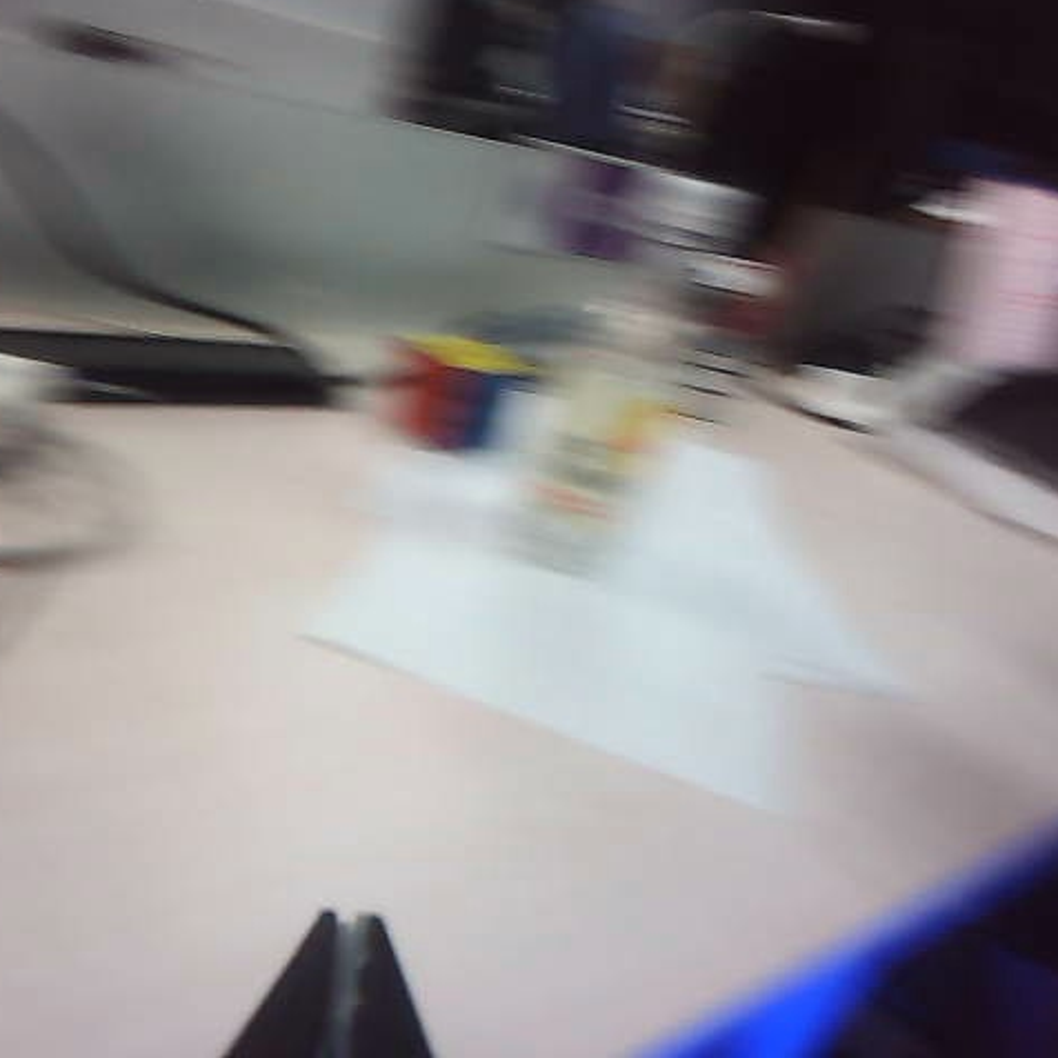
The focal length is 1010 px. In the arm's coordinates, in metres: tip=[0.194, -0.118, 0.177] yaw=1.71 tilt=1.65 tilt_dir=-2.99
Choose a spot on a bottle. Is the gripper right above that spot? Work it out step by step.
Bottle: pixel (603, 434)
Spot straight below the gripper: below the image
Gap right in the image ~ 0.100 m
Gap up in the image ~ 0.404 m
Image right, in the arm's axes = (cos(yaw), sin(yaw)) = (cos(1.71), sin(1.71)) = (-0.139, 0.990)
Image up, in the arm's axes = (-sin(yaw), cos(yaw)) = (-0.990, -0.139)
Move = gap right * image right + gap up * image up = 0.100 * (-0.139, 0.990) + 0.404 * (-0.990, -0.139) = (-0.414, 0.043) m
Target = tip + move = (0.194, -0.118) + (-0.414, 0.043) = (-0.220, -0.075) m
Distance to move = sqrt((-0.414)**2 + 0.043**2) = 0.416 m
Lined up (within 0.02 m)? 0.416 >= 0.02, so no
